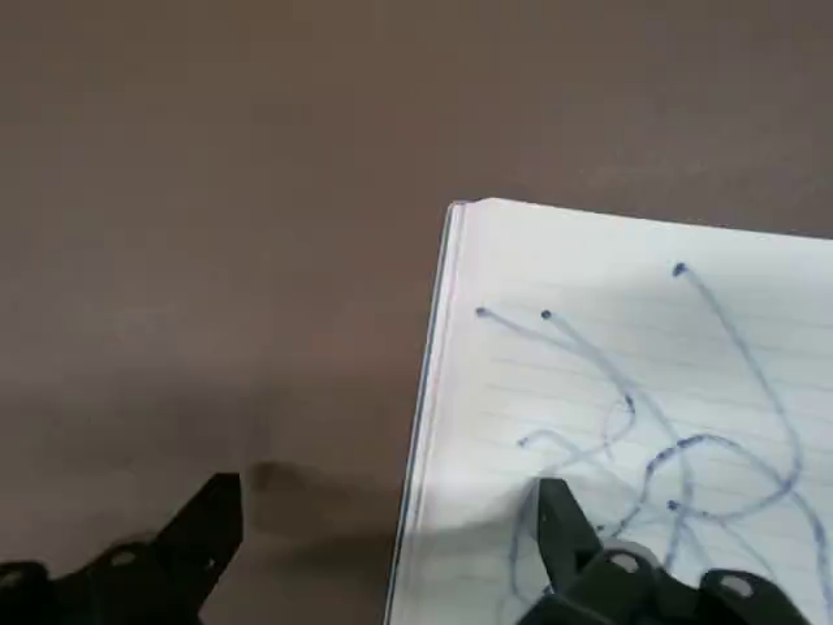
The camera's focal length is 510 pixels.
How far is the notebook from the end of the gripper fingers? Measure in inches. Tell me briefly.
It's 3.2in.
